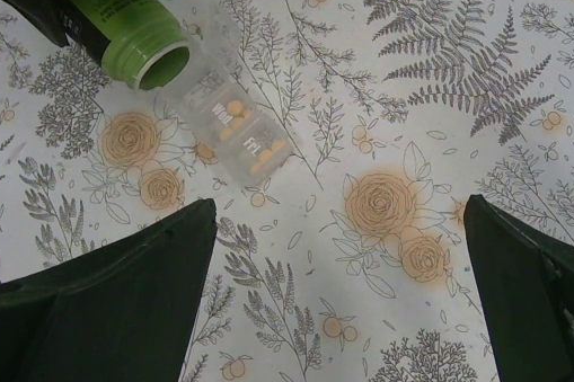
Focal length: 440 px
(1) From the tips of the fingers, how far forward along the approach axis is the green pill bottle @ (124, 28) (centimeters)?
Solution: 11.1cm
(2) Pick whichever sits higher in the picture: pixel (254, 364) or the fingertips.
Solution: the fingertips
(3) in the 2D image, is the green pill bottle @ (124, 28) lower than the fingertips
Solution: no
